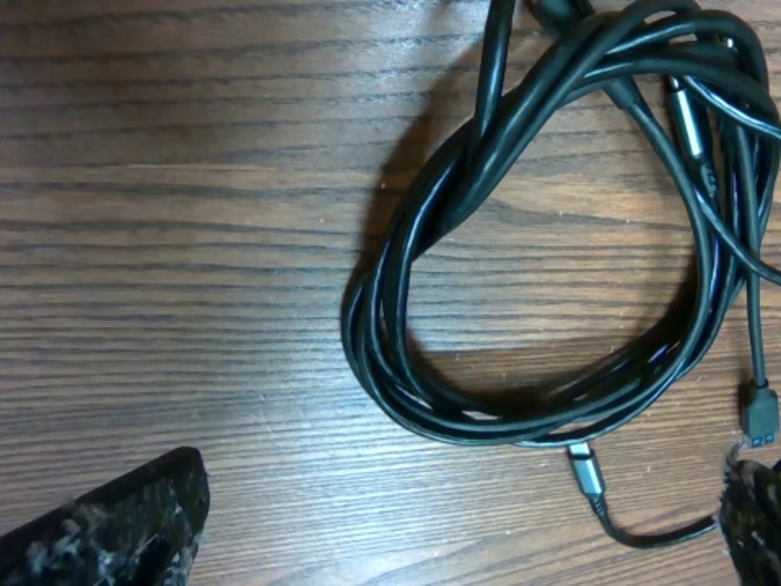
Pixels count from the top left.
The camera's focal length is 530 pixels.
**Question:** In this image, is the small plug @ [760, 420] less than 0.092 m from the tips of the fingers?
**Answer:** no

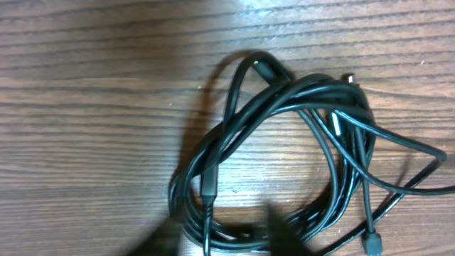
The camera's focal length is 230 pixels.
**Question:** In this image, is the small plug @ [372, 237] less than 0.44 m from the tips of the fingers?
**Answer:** yes

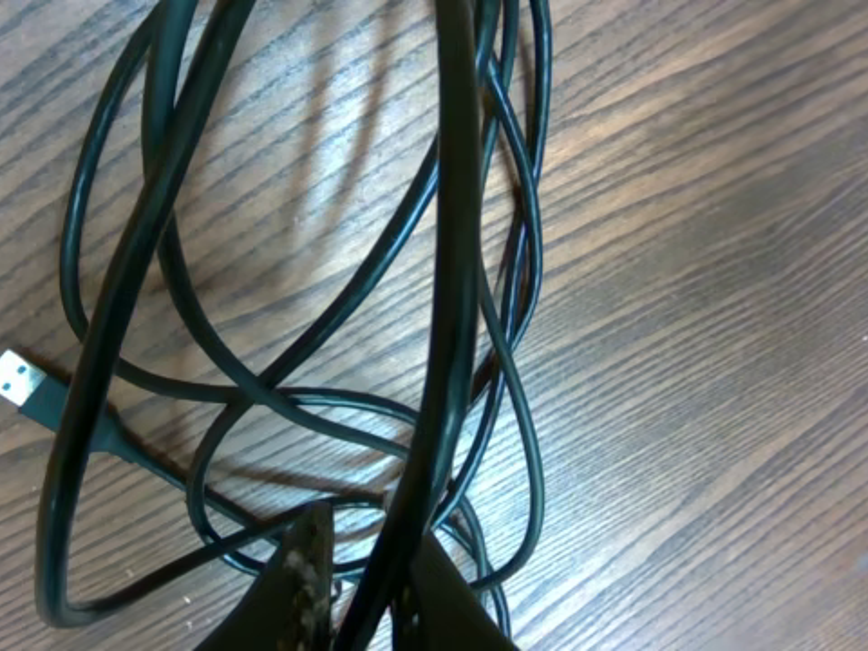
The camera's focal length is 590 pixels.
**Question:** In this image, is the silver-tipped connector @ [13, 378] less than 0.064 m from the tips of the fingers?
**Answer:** no

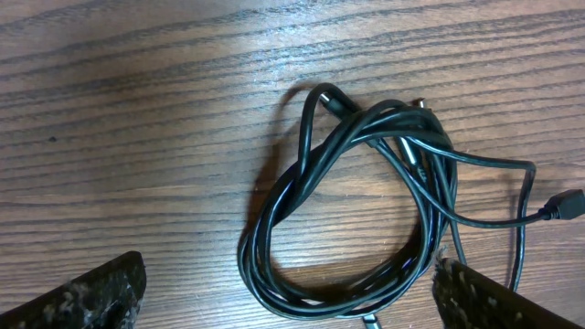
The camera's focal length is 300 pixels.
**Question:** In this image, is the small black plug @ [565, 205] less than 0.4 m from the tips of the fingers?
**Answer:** yes

